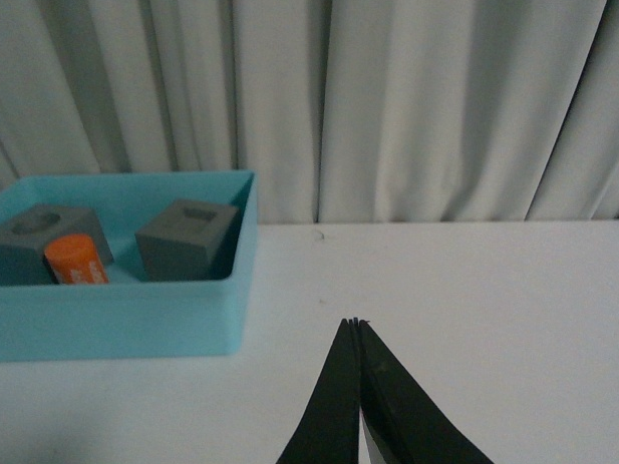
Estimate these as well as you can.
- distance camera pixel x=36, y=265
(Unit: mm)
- It's roughly 428 mm from the lens.
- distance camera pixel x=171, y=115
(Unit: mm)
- It's roughly 512 mm from the lens.
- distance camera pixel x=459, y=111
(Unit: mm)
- It's roughly 538 mm from the lens.
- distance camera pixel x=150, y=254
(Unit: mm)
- It's roughly 446 mm from the lens.
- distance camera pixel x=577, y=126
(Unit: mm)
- It's roughly 533 mm from the lens.
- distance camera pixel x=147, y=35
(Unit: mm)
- It's roughly 467 mm from the lens.
